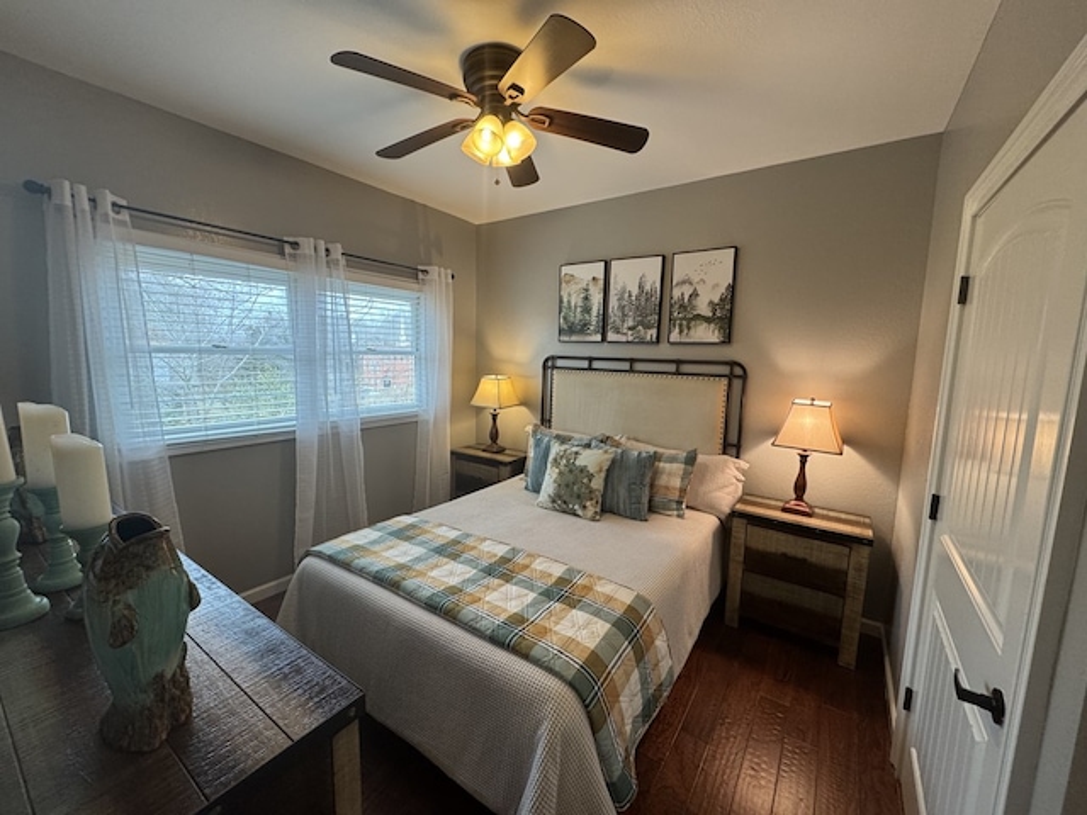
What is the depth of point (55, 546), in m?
1.013
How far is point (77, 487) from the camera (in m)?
0.831
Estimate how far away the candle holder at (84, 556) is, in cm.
84.8
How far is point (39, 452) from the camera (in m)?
1.024
